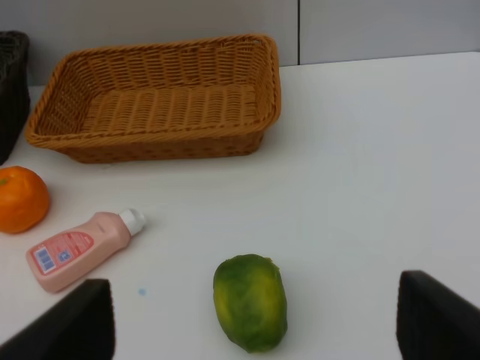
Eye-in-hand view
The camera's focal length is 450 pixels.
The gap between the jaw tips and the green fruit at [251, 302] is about 245 mm.
